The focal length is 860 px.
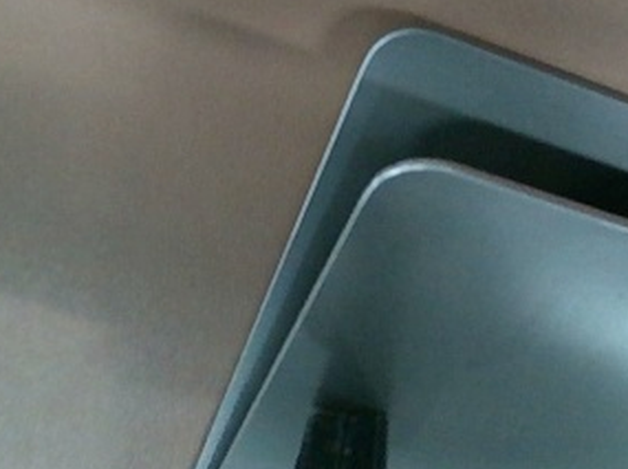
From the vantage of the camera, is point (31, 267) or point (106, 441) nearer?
point (31, 267)

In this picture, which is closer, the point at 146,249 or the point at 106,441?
the point at 146,249

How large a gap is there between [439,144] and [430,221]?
2.0cm

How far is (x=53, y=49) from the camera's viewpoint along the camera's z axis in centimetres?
16.1

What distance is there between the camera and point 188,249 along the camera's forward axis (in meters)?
0.186

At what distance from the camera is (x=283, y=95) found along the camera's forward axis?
0.543 ft

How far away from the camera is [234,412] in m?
0.208

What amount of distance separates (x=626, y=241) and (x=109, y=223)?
10.4 cm

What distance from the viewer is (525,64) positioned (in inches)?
6.13

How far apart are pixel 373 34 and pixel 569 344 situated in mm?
71

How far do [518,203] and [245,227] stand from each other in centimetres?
6.1

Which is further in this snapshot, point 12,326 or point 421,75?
point 12,326

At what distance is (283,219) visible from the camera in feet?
0.595

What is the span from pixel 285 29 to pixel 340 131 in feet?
0.072

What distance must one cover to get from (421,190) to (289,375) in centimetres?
5.0

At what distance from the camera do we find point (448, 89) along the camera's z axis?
158 mm

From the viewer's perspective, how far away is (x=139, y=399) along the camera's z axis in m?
0.211

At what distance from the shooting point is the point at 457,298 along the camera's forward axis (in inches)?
6.33

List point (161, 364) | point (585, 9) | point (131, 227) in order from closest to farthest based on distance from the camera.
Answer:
1. point (585, 9)
2. point (131, 227)
3. point (161, 364)

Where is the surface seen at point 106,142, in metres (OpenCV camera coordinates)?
(-0.041, -0.019, 0.172)

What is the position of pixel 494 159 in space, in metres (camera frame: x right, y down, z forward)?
(0.036, -0.015, 0.167)

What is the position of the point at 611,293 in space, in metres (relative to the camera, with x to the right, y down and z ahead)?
(0.056, 0.011, 0.157)

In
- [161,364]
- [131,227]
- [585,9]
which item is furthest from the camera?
[161,364]
